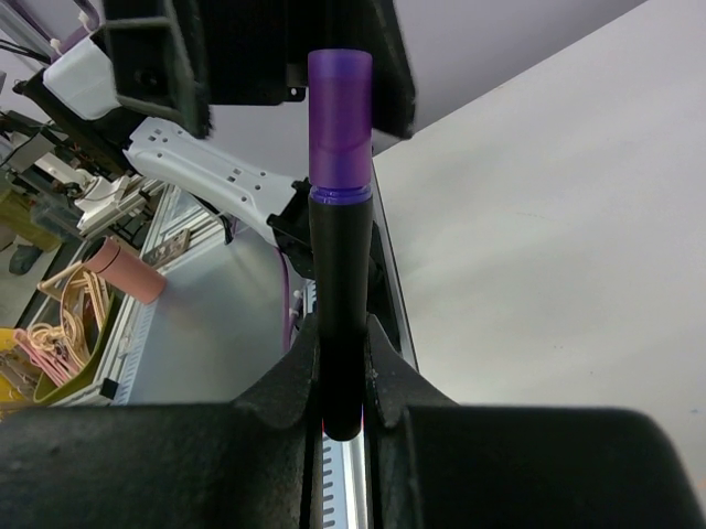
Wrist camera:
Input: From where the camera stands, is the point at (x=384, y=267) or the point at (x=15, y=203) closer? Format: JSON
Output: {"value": "point at (x=384, y=267)"}
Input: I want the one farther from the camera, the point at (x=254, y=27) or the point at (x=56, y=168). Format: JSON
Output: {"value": "point at (x=56, y=168)"}
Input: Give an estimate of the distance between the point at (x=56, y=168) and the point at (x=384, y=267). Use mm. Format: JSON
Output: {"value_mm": 1113}
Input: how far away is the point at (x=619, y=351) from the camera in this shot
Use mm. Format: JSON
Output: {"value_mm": 336}
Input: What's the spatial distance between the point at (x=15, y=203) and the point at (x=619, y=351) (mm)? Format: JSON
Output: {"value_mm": 4982}
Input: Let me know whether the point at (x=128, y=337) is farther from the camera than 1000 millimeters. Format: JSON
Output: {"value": false}
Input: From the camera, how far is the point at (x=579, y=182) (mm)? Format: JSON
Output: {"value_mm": 451}
